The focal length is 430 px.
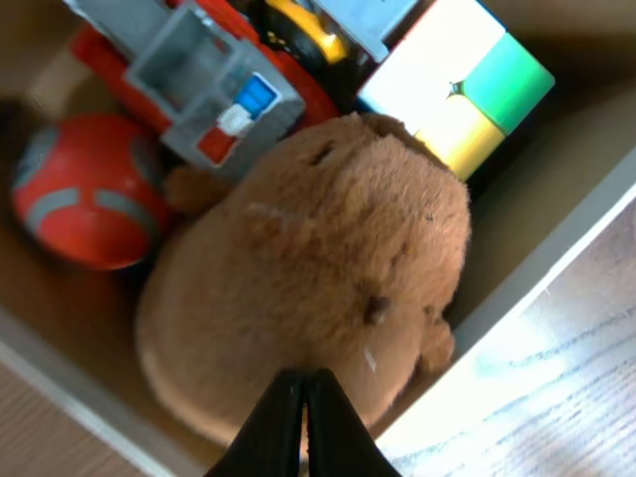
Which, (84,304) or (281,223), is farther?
(84,304)

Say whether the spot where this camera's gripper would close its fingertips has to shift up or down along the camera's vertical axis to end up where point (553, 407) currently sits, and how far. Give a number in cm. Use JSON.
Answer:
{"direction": "down", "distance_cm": 5.5}

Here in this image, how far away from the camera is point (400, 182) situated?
0.344 feet

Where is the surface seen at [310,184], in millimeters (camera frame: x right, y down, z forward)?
(-2, -13, 102)

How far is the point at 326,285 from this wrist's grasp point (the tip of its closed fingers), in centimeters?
2.4

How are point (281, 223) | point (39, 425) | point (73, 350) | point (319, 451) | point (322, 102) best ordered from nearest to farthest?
point (319, 451) < point (281, 223) < point (73, 350) < point (322, 102) < point (39, 425)

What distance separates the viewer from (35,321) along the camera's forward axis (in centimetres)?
12.4

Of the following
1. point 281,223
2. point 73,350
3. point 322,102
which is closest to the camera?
point 281,223

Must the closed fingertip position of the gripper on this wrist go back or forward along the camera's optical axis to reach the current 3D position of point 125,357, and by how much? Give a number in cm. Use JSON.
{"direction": "forward", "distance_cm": 4.3}

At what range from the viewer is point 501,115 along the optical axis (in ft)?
0.492

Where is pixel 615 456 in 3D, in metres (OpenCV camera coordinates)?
(0.158, 0.116, 0.234)

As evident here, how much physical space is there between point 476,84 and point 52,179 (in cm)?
14.4

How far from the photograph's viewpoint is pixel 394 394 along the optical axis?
0.104 meters

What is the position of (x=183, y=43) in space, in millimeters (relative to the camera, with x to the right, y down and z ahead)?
(-37, -53, 115)

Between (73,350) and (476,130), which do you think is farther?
(476,130)

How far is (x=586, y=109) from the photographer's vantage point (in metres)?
0.152

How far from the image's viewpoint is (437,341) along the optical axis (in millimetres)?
109

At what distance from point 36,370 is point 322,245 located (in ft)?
0.285

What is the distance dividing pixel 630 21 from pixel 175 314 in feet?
0.498

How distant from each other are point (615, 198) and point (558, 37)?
0.075 m

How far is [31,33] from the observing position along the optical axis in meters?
0.172

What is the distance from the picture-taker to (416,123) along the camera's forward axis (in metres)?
0.148

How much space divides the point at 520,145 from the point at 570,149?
0.116ft

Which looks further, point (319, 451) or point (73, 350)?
point (73, 350)

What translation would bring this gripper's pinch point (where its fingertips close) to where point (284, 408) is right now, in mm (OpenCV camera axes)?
(-1, -5, -22)

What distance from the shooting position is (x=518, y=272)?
11.7cm

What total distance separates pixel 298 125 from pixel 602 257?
0.172m
